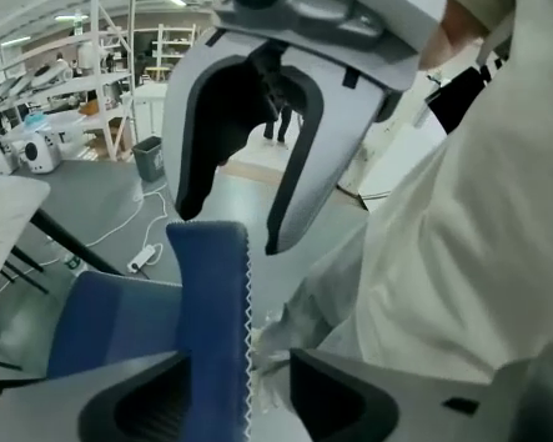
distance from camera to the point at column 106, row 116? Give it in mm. 1198
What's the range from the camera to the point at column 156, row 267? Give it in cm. 86.1
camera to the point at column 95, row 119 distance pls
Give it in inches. 47.8
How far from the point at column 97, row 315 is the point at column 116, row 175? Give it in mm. 1455
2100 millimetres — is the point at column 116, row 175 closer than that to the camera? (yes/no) Yes
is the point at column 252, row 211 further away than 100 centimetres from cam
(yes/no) Yes
